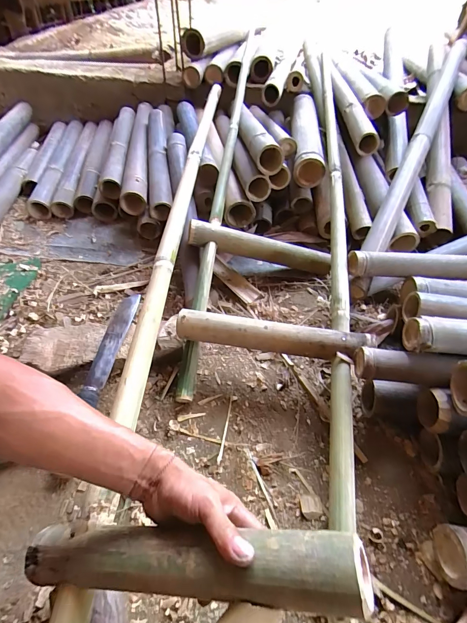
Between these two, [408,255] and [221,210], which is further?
[221,210]

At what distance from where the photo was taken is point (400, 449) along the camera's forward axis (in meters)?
0.519

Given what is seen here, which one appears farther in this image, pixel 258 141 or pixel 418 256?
pixel 258 141

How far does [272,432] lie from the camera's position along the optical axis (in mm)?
556

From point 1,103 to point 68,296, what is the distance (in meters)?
1.019

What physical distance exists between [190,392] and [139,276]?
36.0cm

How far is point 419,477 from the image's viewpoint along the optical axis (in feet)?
1.628

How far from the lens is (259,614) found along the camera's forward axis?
0.252 m

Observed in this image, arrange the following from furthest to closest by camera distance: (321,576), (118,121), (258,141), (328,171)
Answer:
(118,121) > (328,171) > (258,141) > (321,576)

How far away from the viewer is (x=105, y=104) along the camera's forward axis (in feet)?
3.936

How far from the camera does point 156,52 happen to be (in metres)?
1.245

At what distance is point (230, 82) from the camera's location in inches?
42.50

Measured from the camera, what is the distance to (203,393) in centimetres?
60.2

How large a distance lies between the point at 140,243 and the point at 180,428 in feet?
1.649

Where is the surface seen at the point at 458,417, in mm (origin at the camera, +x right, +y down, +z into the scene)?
(316, 149, 446)

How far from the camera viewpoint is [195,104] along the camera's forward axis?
111.2 cm

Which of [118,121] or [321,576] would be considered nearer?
[321,576]

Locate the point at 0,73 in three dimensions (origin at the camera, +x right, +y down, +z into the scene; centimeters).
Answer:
(-85.6, -87.5, 120.0)

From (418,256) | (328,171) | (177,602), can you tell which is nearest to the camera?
(177,602)

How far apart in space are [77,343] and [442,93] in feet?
4.031

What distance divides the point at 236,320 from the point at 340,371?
19.5cm

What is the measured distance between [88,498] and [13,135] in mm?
1244

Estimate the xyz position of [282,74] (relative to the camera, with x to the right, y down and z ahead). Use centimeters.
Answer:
(17.8, -86.0, 117.1)
